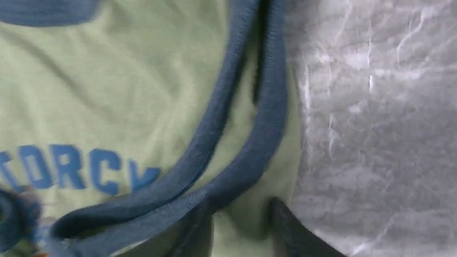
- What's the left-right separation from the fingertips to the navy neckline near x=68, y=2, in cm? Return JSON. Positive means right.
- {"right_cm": -7.8}
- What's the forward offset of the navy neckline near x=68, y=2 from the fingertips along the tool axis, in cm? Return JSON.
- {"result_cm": 6.5}
